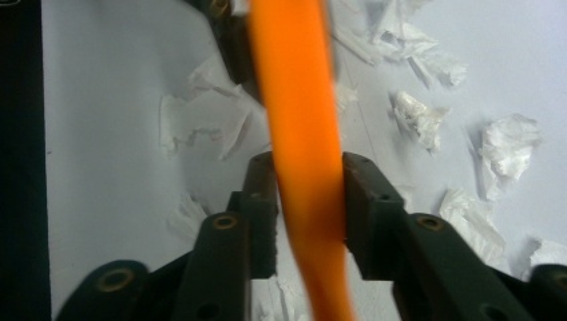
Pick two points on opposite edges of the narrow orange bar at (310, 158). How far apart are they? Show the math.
Physical size ~ 2.1 cm
Endpoints: (274, 164), (341, 154)
Size in pixels = sqrt((341 - 274)**2 + (164 - 154)**2) = 68 px
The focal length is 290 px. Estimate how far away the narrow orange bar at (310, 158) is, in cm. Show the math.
Depth = focal length * physical size / size in pixels = 290 * 2.1 / 68 = 9.0 cm
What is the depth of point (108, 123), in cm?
17.4
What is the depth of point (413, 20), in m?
0.248
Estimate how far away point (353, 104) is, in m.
0.212
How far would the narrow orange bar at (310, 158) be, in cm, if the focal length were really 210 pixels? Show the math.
Depth = focal length * physical size / size in pixels = 210 * 2.1 / 68 = 6.5 cm
